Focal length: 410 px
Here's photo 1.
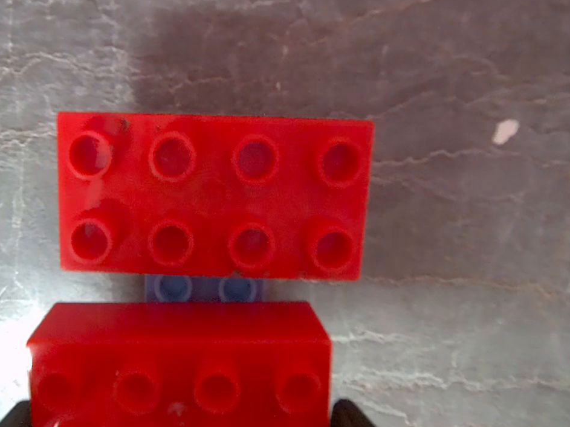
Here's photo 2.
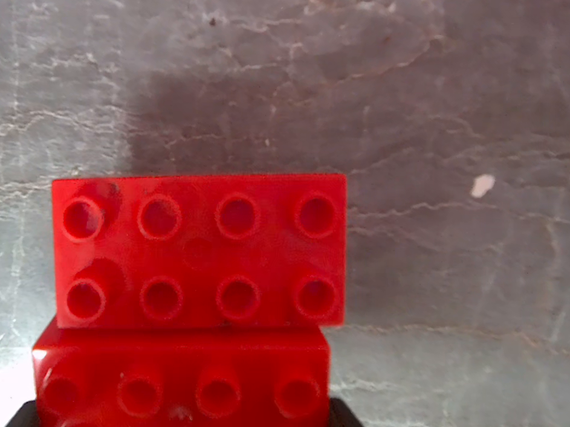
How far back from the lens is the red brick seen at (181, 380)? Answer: 0.084 m
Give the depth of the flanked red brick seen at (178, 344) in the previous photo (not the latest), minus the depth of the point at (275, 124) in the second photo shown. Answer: -0.040 m
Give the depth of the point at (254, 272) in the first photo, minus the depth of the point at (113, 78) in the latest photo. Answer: -0.028 m
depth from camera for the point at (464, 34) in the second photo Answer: 0.134 m
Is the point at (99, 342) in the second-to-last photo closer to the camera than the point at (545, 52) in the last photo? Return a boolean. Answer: true
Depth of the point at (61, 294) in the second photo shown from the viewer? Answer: 0.079 m
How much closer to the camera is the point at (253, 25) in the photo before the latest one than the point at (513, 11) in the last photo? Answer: 0.023 m
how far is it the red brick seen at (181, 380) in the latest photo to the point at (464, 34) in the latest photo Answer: 0.120 m
